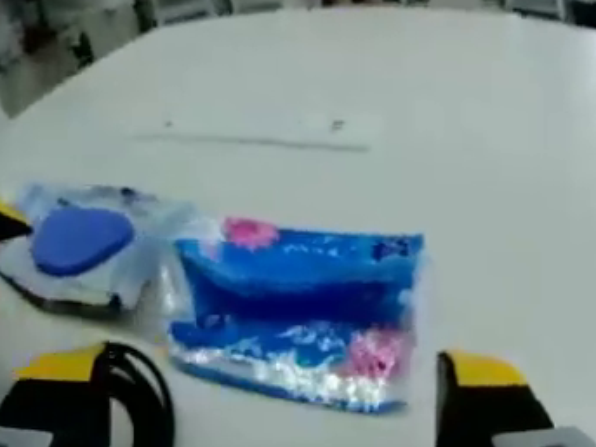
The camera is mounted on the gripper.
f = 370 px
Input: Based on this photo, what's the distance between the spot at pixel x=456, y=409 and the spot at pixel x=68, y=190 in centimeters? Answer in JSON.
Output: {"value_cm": 35.6}
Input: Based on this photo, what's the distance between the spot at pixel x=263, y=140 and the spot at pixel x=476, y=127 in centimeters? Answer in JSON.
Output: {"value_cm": 20.8}
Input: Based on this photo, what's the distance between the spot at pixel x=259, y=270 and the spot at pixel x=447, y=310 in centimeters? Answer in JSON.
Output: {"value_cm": 10.8}
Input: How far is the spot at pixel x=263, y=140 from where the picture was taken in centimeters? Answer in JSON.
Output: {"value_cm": 34.6}
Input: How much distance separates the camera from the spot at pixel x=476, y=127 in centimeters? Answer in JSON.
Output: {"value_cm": 31.6}
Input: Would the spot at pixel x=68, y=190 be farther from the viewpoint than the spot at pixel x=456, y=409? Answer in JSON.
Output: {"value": true}
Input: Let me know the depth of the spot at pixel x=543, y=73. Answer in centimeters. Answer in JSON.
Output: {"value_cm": 39.2}
